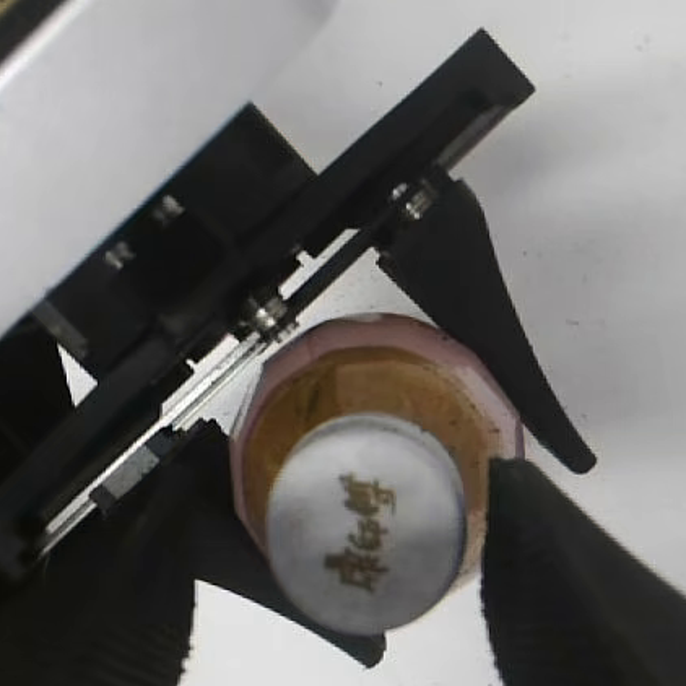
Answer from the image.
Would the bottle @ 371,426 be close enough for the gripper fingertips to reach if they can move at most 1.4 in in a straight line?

yes

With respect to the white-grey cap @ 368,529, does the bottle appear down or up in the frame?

up

